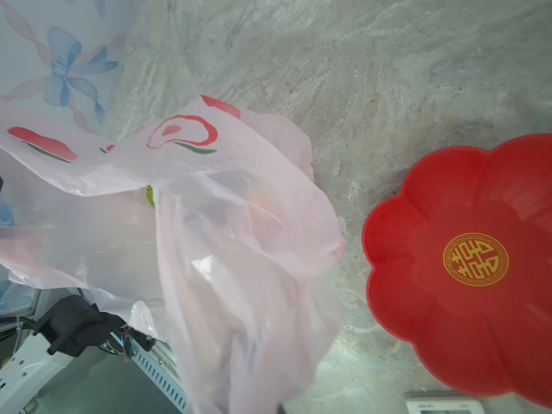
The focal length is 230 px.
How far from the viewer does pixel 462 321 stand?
1.033 feet

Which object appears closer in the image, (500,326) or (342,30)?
(500,326)

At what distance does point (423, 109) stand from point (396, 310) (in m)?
0.242

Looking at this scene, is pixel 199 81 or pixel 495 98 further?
pixel 199 81

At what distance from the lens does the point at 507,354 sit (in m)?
0.291

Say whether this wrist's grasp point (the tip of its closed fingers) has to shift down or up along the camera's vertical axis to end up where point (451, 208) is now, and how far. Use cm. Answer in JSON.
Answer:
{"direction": "up", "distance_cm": 4.9}

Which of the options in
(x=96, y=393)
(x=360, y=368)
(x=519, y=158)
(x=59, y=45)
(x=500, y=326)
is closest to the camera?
(x=519, y=158)

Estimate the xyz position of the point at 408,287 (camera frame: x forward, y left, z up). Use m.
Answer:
(0.326, -0.167, -0.098)

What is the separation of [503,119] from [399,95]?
0.368 feet

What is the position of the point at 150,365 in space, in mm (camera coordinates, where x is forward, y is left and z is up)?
(447, 260, -307)

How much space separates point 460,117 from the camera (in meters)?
0.323

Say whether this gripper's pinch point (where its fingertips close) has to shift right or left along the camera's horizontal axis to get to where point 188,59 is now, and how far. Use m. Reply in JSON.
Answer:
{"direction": "left", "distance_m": 0.155}

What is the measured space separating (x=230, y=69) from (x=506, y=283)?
18.64 inches

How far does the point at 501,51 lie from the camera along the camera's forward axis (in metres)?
0.313

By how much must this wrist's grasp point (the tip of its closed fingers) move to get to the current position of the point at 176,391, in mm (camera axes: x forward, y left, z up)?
(338, 182, -288)

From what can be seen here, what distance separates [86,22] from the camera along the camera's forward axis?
446 mm

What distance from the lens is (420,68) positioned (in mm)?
333

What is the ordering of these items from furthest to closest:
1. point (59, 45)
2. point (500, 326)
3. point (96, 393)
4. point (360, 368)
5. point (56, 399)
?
1. point (56, 399)
2. point (96, 393)
3. point (59, 45)
4. point (360, 368)
5. point (500, 326)

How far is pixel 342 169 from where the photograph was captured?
357 mm

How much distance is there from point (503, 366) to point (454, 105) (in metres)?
0.280

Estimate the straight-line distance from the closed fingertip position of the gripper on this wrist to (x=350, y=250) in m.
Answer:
0.287

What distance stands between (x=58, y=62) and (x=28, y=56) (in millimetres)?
50

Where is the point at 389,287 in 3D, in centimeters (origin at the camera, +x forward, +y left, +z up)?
(31.2, -13.8, -9.5)

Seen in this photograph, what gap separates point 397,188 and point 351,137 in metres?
0.090

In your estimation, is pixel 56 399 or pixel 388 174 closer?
pixel 388 174

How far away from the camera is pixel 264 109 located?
0.388 meters

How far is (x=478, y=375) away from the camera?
0.918ft
